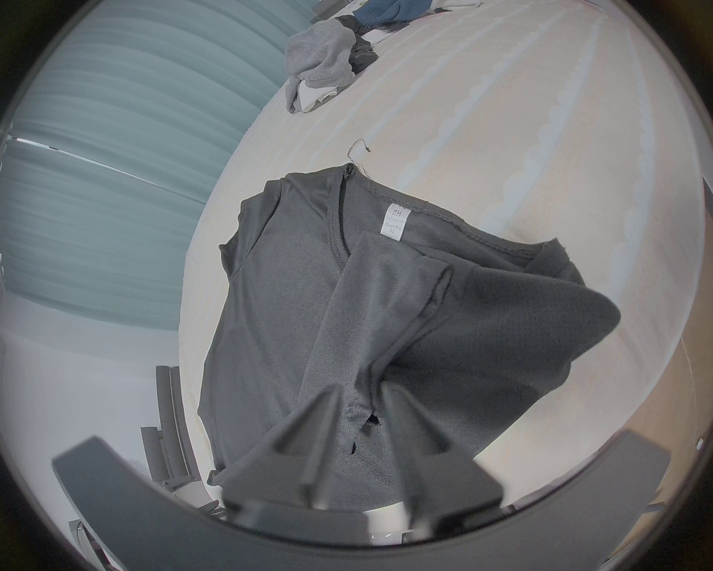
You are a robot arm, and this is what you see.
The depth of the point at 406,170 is 14.1 centimetres.
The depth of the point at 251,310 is 23.3 centimetres.
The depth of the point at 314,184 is 18.7 centimetres.
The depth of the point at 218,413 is 27.5 centimetres.
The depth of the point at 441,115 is 12.9 centimetres.
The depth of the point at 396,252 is 11.2 centimetres.
